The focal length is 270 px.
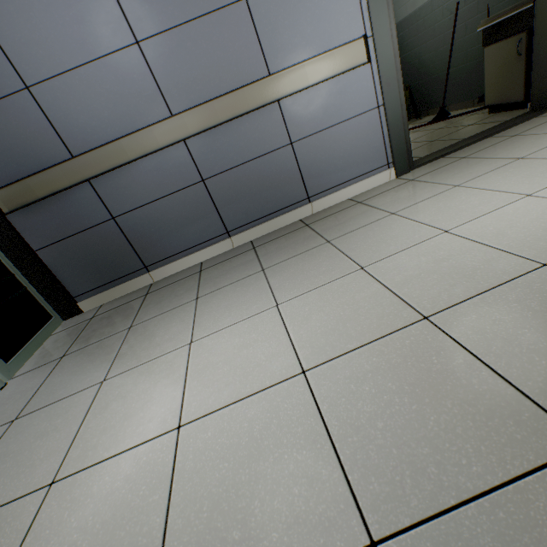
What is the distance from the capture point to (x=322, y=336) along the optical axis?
1.14 meters

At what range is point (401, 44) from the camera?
16.5 ft

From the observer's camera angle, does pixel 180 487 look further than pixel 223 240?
No

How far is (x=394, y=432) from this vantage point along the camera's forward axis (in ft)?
2.40

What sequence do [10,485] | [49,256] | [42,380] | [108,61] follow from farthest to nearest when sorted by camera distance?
[49,256] → [108,61] → [42,380] → [10,485]

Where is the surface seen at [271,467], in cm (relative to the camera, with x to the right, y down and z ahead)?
(-1, 55, 77)

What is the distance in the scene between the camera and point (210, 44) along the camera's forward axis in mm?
1972

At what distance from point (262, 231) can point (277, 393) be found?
1.79 m

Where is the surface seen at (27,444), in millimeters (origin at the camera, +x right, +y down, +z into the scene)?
(-1108, 769, 1233)

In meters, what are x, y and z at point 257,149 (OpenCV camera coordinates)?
(-0.13, -1.05, 2.30)

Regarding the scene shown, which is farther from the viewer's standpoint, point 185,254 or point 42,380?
point 185,254

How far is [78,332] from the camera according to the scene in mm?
2160

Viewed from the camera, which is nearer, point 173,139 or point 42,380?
point 42,380

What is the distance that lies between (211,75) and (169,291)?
5.49 feet

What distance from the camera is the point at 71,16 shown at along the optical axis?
1.78m

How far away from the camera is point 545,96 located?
2.64m

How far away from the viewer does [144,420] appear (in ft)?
3.60

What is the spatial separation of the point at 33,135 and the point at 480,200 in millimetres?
3055

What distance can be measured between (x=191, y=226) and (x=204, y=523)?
2.11 meters

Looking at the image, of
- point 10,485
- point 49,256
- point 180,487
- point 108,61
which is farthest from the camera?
point 49,256

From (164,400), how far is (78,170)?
6.22ft

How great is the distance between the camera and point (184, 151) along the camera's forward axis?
7.23 ft

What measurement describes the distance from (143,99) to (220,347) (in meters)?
1.92
